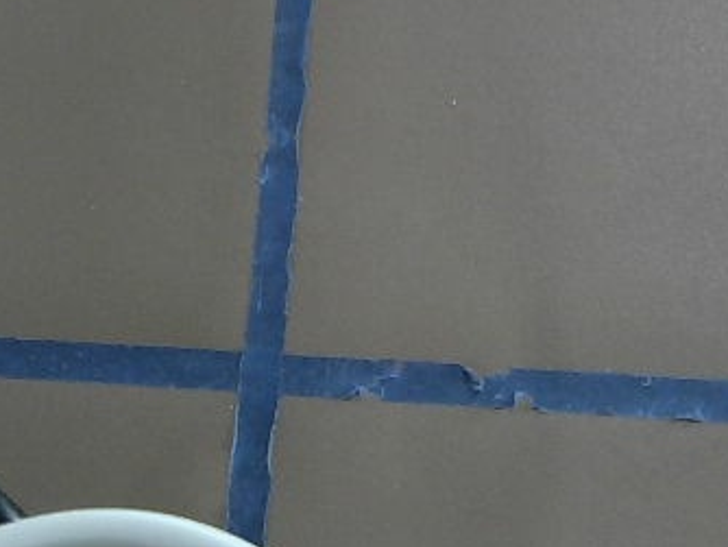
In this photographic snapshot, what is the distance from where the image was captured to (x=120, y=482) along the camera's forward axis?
0.233 metres

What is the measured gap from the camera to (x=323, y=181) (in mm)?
252

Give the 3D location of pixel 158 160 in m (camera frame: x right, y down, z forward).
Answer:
(-0.053, -0.029, 0.257)

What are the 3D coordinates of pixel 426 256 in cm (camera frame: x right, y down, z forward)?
(1.5, -0.4, 24.4)

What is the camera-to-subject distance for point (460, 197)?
0.248 m

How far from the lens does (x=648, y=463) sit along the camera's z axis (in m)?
0.227

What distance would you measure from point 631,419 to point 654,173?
60mm

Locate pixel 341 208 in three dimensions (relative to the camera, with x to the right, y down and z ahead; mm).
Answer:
(-6, -16, 249)

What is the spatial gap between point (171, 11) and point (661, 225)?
138 mm

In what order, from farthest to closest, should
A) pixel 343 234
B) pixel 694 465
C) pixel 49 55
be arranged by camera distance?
pixel 49 55 > pixel 343 234 > pixel 694 465

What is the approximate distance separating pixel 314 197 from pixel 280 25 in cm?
5.0

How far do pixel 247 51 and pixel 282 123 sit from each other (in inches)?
0.92

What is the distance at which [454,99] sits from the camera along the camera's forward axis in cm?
25.6

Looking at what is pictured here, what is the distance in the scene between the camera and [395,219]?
0.248 metres

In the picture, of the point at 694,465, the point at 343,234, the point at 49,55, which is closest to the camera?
the point at 694,465

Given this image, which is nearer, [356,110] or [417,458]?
[417,458]

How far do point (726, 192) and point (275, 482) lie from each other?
0.415ft

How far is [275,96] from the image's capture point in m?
0.260

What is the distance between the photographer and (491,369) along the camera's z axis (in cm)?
23.5

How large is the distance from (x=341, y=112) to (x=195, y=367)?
0.074 meters

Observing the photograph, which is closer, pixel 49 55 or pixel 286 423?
pixel 286 423

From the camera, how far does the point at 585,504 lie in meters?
0.225

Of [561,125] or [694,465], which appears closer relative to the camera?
[694,465]
